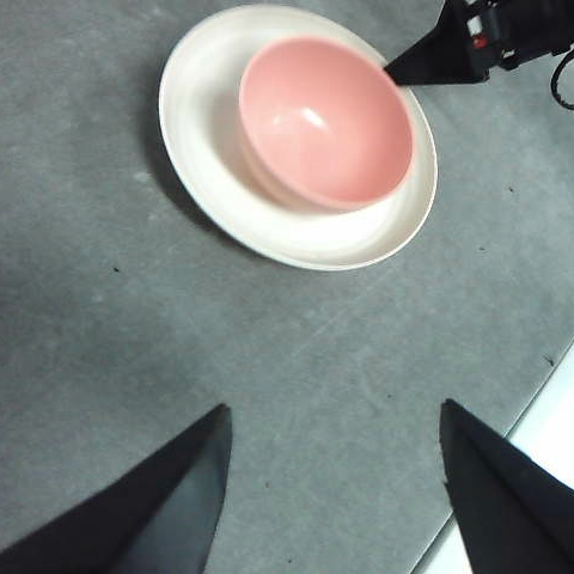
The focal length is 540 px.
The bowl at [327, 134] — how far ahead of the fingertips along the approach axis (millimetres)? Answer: 334 mm.
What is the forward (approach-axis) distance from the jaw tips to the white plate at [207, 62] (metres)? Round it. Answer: 0.32 m.
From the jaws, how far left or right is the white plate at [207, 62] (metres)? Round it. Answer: 0.10 m to the left.
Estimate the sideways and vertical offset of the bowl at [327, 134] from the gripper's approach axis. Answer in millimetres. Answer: 9 mm to the left; 35 mm up.
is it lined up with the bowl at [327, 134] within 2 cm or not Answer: Nope.
